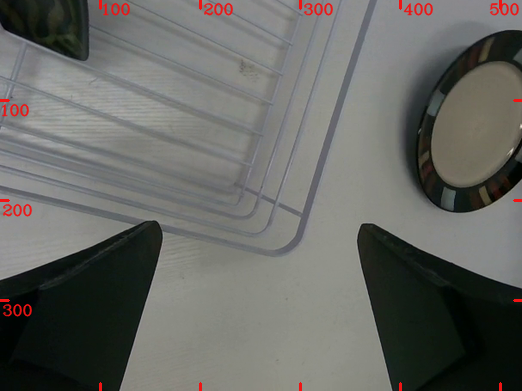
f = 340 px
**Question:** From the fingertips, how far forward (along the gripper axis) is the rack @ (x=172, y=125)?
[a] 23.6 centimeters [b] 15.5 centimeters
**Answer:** [b]

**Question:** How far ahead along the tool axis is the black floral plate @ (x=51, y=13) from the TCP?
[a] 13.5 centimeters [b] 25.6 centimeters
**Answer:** [a]

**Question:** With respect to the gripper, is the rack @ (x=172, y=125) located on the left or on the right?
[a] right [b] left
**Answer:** [b]

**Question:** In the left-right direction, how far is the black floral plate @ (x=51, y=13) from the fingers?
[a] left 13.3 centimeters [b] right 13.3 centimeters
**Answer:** [a]

